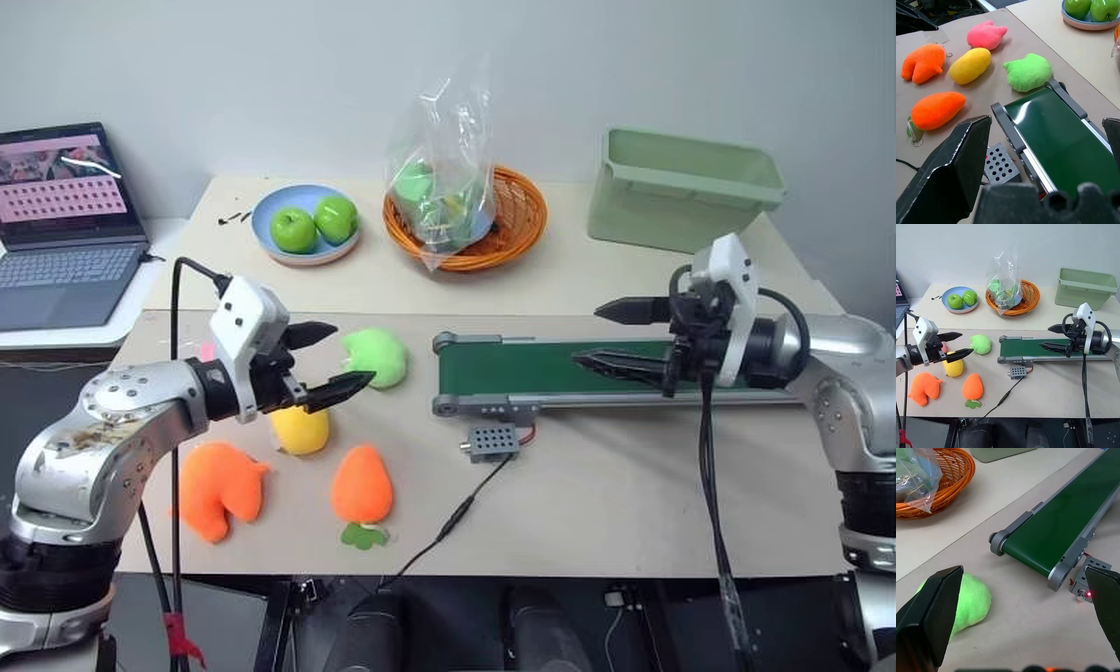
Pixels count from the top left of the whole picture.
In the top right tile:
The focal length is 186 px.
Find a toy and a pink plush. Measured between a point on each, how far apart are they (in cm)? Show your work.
Toy: pixel (923, 62), depth: about 40.6 cm
Pink plush: pixel (987, 35), depth: about 45.3 cm
Offset across the image: about 15.2 cm
Depth offset = 45.3 - 40.6 = 4.7 cm
Distance = sqrt(offset across the image^2 + depth offset^2) = sqrt(15.2^2 + 4.7^2) = 15.9 cm
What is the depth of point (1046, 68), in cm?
38.3
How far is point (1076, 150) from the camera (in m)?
0.229
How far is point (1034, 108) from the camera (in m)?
0.279
